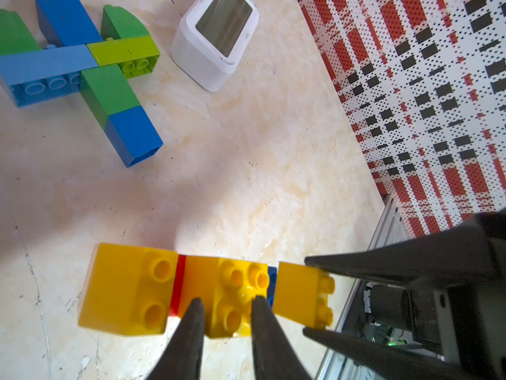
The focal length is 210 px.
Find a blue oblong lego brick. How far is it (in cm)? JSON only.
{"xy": [66, 25], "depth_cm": 17.4}
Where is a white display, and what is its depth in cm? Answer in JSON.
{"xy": [218, 24], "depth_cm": 25.4}
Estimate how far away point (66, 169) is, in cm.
18.2
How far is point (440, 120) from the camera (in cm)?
44.9
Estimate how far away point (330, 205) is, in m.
0.405
